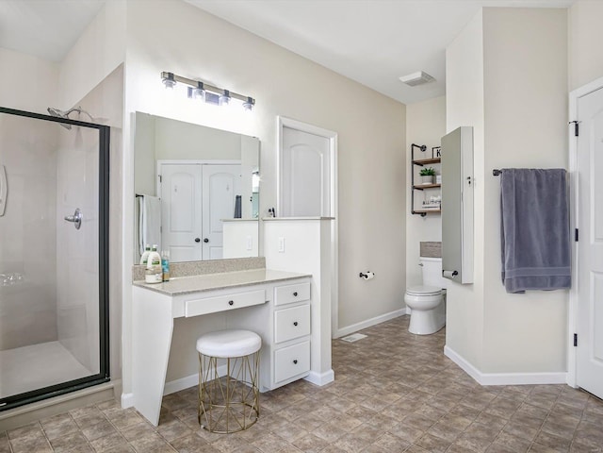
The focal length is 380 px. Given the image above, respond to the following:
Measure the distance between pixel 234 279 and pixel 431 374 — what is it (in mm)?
1713

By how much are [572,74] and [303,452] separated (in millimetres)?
3095

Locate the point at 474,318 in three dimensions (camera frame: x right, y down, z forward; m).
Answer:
(1.32, 0.70, 2.92)

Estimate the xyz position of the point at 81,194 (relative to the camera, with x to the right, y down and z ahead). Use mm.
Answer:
(-1588, -228, 2760)

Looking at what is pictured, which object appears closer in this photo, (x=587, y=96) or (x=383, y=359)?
(x=587, y=96)

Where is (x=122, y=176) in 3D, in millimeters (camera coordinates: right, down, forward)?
(-1153, -318, 2455)

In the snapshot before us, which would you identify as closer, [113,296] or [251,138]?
[113,296]

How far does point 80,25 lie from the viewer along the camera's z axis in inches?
121

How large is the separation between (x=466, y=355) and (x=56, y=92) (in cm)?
433

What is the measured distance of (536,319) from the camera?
2805 millimetres

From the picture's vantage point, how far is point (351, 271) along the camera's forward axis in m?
4.16

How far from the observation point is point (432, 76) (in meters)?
4.04

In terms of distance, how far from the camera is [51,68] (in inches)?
142

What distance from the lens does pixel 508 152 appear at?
9.24 ft

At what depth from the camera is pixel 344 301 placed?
4.06m

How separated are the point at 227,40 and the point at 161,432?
2723 millimetres

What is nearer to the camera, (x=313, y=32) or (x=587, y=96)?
(x=587, y=96)

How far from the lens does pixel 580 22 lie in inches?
106

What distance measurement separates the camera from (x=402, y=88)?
14.3 ft

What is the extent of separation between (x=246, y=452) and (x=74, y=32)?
3.40 metres

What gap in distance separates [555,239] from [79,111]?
3741mm
